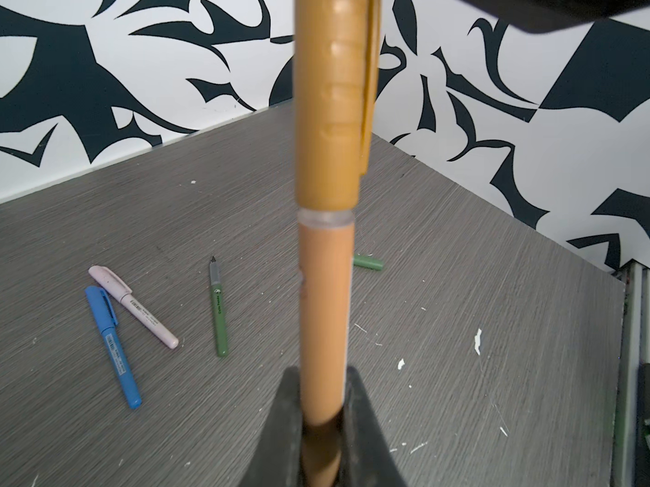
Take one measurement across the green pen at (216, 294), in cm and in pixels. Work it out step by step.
Actual span: about 12.1 cm
Endpoints: (213, 256), (223, 357)
Span in the image = sqrt((223 - 213)^2 + (357 - 256)^2) = 101 px
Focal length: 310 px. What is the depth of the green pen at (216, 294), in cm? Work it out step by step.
Distance from the camera = focal length * actual span / span in the image = 310 * 12.1 / 101 = 37.1 cm
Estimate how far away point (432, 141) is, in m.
0.70
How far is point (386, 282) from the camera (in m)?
0.43
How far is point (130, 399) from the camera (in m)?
0.28
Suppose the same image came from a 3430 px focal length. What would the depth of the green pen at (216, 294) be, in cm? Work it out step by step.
Distance from the camera = focal length * actual span / span in the image = 3430 * 12.1 / 101 = 410.9 cm
